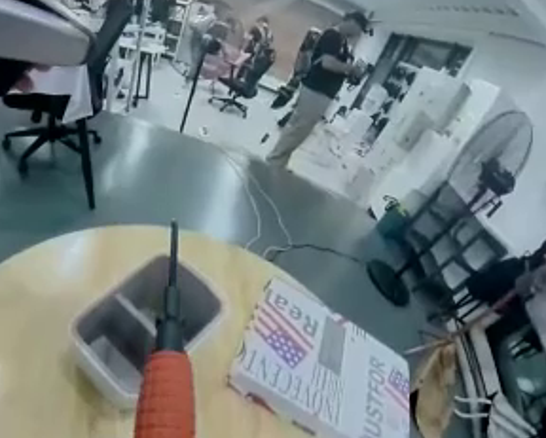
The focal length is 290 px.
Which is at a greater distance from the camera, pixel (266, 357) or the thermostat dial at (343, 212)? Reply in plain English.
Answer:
I can't find the thermostat dial in this picture.
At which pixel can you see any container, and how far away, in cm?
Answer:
(93, 330), 21.6 cm
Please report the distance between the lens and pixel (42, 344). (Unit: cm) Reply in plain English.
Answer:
The depth at pixel (42, 344) is 20.0 cm.
